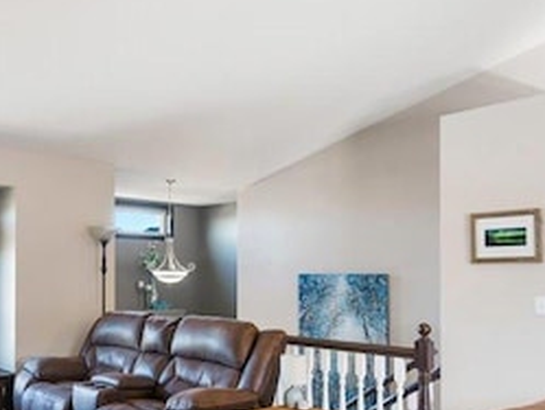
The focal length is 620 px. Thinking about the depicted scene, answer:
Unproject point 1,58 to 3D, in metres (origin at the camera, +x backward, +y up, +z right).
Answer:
(-3.85, 0.97, -1.77)

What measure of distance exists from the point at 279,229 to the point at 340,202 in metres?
0.83

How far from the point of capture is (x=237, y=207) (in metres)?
8.35

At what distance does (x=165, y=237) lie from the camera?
340 inches

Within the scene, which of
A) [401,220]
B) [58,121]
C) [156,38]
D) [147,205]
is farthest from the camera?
[147,205]

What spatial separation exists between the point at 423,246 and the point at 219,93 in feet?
9.15

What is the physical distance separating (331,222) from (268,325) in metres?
1.48

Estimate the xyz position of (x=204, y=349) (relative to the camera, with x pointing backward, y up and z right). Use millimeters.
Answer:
(-4484, -1060, -508)

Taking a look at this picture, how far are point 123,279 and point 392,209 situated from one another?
3.43m

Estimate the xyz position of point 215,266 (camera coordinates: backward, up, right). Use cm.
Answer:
(-905, -90, -87)

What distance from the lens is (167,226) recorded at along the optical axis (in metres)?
8.73

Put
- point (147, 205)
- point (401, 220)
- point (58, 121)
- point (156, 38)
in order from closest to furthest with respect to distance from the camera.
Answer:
point (156, 38) < point (58, 121) < point (401, 220) < point (147, 205)

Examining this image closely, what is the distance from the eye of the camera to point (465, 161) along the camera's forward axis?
17.5 feet

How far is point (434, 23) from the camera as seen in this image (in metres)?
4.92

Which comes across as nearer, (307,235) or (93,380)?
(93,380)

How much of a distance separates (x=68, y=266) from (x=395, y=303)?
3.38m

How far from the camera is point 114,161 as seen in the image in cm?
609

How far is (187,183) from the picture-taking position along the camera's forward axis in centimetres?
739

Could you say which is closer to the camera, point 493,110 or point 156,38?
point 156,38

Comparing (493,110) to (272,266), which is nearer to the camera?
(493,110)

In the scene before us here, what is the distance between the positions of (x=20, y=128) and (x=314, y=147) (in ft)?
11.4

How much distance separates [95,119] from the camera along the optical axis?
5063 millimetres

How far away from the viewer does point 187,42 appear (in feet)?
14.0
